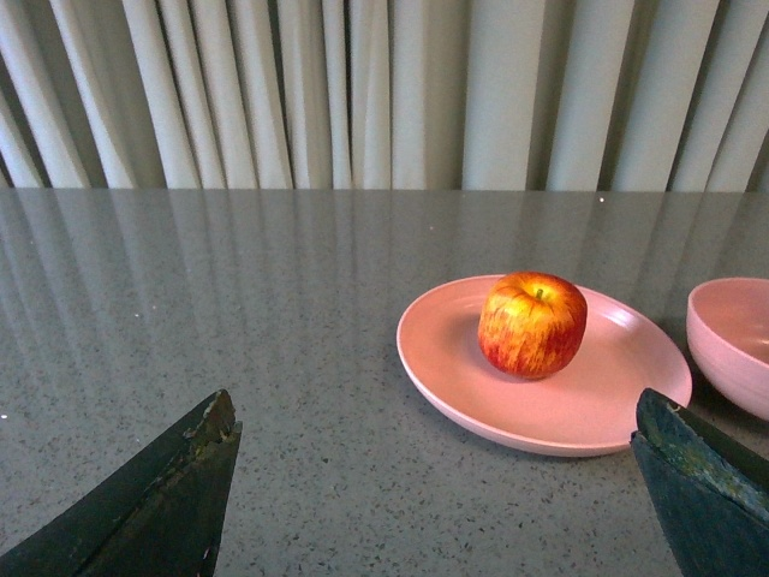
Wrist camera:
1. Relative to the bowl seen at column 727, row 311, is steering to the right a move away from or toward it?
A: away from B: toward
B
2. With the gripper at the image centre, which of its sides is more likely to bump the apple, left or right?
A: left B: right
B
